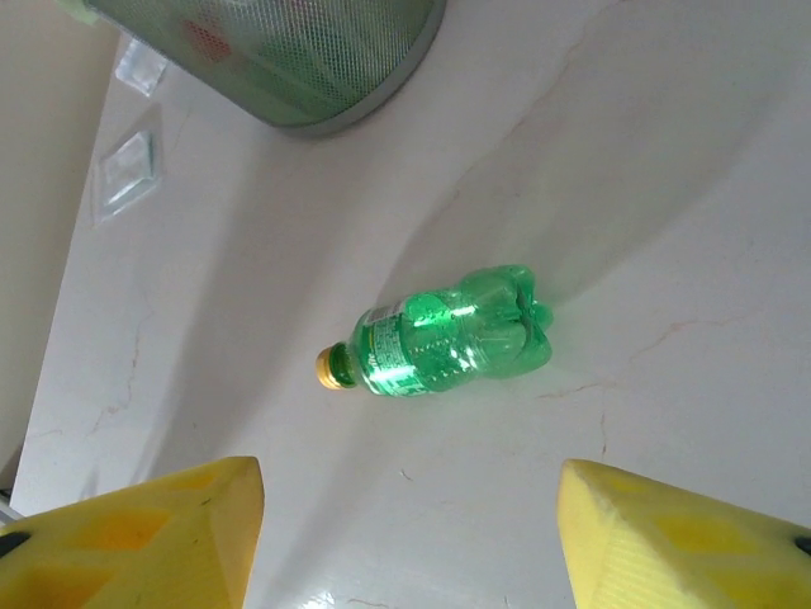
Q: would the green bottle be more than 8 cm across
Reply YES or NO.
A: NO
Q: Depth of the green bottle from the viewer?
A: approximately 26.8 cm
